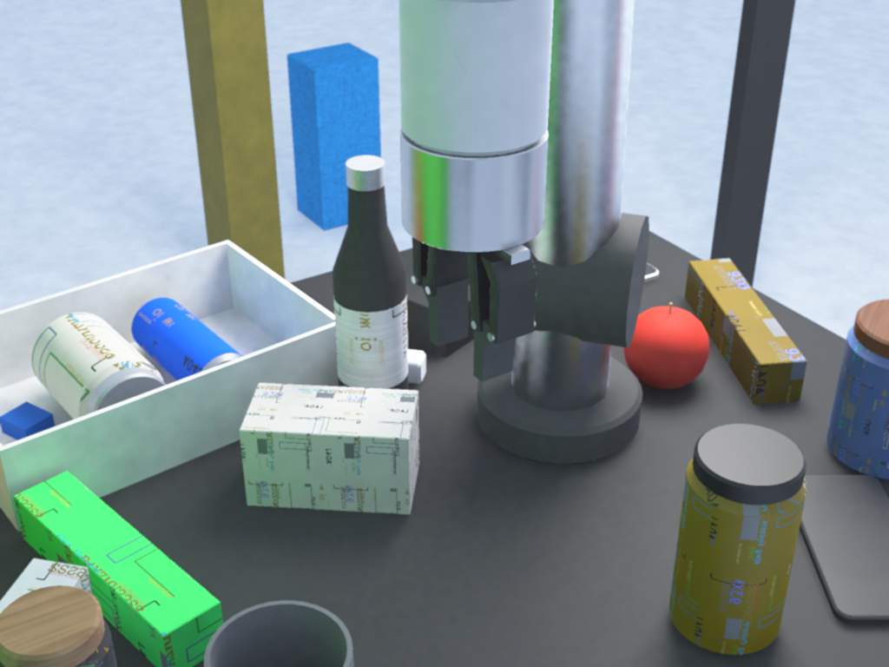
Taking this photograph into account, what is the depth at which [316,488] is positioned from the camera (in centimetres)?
91.2

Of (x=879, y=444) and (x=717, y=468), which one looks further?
(x=879, y=444)

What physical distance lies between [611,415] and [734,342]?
7.02 inches

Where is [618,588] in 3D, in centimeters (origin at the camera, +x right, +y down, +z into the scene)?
(12.4, 18.1, 84.8)

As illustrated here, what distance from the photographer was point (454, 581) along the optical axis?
2.802 ft

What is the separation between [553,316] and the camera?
3.022 feet

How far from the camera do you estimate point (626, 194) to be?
3.099m

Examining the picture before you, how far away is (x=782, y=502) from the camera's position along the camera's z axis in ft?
2.398

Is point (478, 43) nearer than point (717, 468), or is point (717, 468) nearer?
point (478, 43)

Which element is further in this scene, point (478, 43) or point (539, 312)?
point (539, 312)

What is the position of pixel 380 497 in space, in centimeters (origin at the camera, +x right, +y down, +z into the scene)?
(-4.9, 12.5, 91.1)

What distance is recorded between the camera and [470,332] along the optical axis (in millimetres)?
1131

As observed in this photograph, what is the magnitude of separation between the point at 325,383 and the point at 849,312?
5.963 ft

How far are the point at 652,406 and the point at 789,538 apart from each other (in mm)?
307

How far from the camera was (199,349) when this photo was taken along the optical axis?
1.022 meters

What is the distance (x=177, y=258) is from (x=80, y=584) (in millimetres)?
448

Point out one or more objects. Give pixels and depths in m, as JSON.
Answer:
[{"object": "box", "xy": [121, 571], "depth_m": 0.804}, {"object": "jar", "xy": [89, 365], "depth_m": 0.963}]

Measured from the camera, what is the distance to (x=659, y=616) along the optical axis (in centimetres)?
82.4
